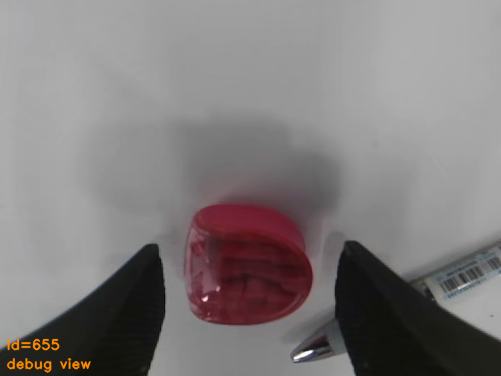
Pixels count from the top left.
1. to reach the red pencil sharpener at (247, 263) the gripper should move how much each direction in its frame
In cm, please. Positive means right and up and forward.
(-0.1, -0.3, -0.1)
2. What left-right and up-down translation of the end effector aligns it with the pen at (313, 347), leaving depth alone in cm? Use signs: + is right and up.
(2.4, -4.4)
